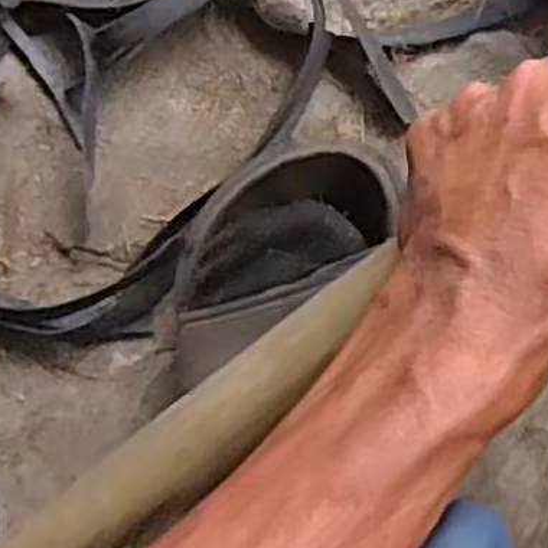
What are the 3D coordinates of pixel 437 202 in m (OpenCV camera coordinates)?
(0.057, -0.025, 0.309)

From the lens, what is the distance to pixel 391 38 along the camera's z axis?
441mm

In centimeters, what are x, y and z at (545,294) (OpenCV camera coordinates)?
(8.7, 0.7, 28.5)

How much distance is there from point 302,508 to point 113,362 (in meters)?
0.249

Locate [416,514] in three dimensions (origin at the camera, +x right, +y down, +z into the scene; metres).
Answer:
(0.041, 0.068, 0.266)

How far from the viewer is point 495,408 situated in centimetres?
27.7

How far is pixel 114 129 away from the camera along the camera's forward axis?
0.470 m

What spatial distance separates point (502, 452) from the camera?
0.450 m

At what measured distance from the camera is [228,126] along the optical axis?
46.8cm

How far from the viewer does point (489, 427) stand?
27.8cm

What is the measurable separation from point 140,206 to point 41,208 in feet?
0.191

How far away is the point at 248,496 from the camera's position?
10.55 inches

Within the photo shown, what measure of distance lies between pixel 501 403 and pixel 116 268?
26.0cm

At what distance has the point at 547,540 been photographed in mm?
458

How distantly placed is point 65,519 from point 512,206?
0.798 feet

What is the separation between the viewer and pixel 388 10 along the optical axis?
0.447m

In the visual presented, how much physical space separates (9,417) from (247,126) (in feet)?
0.670

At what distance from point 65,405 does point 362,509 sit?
10.99 inches
